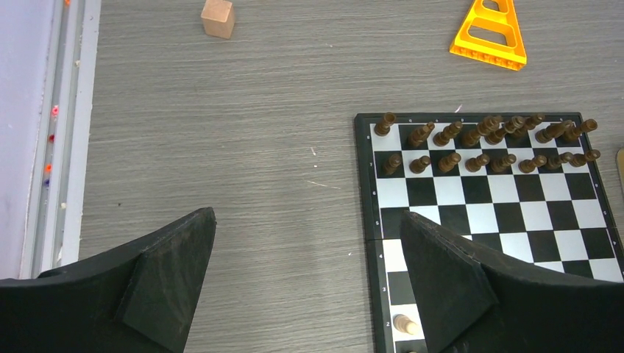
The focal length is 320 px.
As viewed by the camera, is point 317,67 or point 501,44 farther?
point 501,44

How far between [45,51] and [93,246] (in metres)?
0.25

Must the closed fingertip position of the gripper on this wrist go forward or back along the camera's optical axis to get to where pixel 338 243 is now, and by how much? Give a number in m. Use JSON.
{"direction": "forward", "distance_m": 0.186}

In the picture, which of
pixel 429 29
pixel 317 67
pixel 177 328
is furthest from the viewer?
pixel 429 29

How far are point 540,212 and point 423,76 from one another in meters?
0.21

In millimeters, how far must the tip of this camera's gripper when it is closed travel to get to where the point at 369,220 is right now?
193

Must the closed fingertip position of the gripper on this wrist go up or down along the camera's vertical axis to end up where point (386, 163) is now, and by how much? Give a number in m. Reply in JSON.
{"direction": "up", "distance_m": 0.033}

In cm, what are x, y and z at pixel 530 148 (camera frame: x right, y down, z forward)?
(25.4, -3.4, 36.8)

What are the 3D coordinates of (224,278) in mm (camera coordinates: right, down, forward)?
(-87, 101, 316)

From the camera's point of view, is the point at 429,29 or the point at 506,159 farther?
the point at 429,29

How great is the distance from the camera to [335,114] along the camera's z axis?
37.7 centimetres

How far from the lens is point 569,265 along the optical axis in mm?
332

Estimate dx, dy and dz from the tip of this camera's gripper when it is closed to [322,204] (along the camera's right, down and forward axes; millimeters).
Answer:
(15, 11, 196)

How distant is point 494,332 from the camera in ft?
0.24

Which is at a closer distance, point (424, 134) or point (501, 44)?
point (424, 134)

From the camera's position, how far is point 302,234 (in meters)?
0.34

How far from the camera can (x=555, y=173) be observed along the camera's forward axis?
36.1 cm

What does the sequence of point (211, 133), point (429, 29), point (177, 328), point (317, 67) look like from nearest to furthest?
point (177, 328), point (211, 133), point (317, 67), point (429, 29)

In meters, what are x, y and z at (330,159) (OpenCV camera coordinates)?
(0.021, -0.019, 0.361)

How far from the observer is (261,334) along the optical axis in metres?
0.30

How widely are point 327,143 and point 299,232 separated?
0.11m

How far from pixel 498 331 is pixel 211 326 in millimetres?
291

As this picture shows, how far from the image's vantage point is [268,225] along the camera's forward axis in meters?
0.34

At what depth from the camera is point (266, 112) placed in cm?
37.1

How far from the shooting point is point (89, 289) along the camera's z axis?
0.07 m

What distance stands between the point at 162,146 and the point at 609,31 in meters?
0.62

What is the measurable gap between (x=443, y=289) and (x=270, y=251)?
0.803ft
